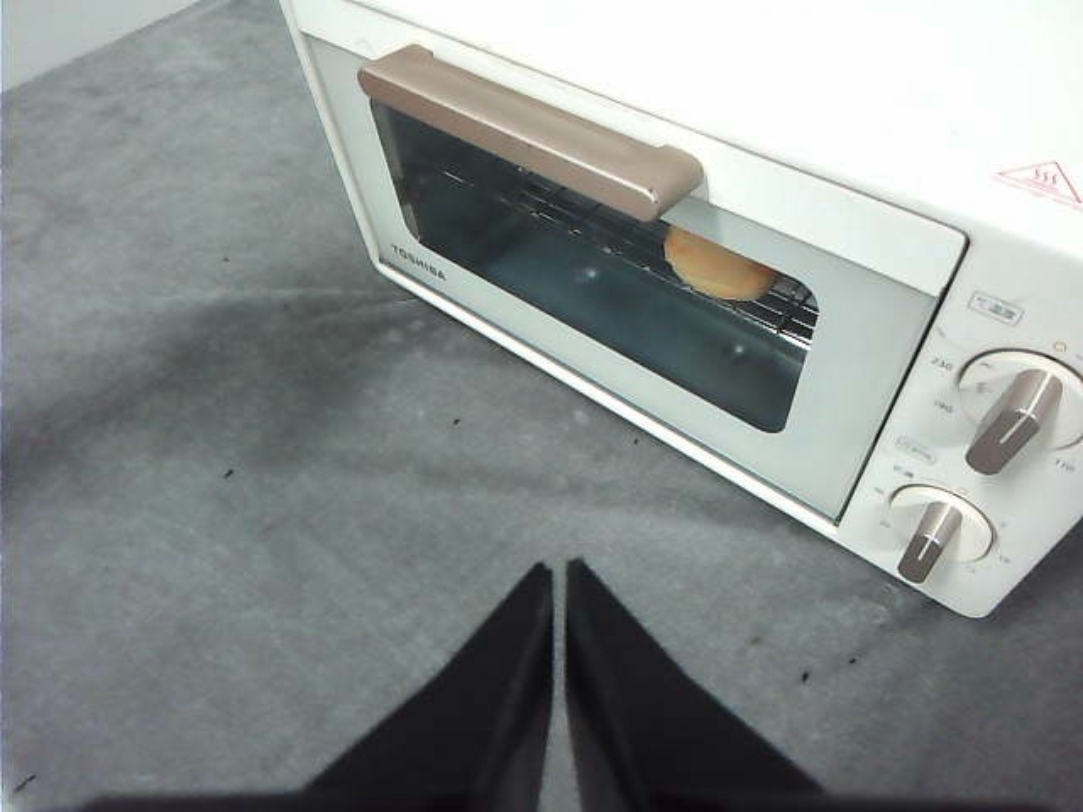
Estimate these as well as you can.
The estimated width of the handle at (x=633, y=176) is 2 cm.
